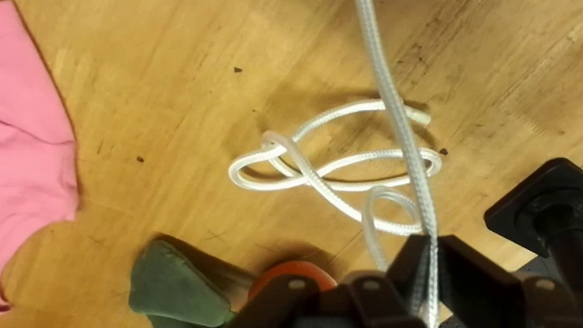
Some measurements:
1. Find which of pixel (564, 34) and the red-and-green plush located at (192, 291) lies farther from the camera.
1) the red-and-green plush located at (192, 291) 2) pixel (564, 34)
1)
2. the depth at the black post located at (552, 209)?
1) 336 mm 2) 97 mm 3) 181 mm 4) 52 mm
1)
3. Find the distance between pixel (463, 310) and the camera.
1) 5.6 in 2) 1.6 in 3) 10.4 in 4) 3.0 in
1)
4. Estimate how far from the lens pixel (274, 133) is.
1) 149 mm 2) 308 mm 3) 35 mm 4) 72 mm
2)
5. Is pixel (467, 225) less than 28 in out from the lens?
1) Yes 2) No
1)
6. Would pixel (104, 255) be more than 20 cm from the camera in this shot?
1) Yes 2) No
1)
